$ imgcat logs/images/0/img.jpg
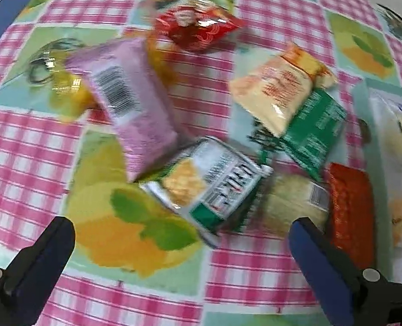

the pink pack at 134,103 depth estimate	7 in
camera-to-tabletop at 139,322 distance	7 in
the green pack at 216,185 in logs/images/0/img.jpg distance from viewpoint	7 in
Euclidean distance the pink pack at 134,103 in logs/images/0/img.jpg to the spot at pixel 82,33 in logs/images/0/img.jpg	6 in
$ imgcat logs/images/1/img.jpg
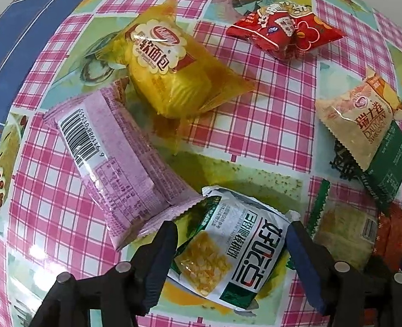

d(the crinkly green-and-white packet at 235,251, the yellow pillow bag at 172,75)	4 in
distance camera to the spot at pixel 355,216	5 in
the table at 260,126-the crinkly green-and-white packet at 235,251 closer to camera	the crinkly green-and-white packet
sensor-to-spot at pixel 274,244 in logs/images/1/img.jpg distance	4 in
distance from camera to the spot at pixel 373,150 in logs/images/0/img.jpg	9 in
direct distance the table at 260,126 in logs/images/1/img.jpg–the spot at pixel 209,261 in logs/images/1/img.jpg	4 in
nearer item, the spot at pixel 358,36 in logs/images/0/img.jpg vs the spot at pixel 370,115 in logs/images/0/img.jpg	the spot at pixel 370,115 in logs/images/0/img.jpg
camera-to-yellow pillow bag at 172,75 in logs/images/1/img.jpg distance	5 in
